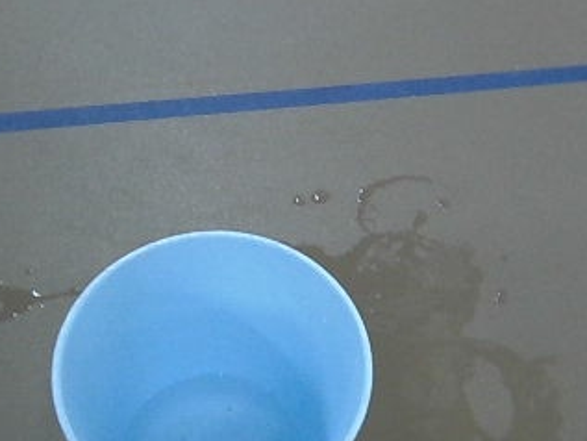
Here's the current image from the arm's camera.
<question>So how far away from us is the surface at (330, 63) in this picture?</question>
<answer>The camera's distance to the surface at (330, 63) comes out to 15.4 inches.</answer>
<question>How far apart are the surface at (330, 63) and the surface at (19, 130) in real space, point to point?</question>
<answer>From the surface at (330, 63) to the surface at (19, 130) it is 5.4 inches.</answer>
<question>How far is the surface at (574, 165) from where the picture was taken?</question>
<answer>The surface at (574, 165) has a depth from the camera of 14.5 inches.</answer>
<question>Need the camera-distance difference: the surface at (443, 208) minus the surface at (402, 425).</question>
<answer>The difference in camera distance, the surface at (443, 208) minus the surface at (402, 425), is 2.3 inches.</answer>
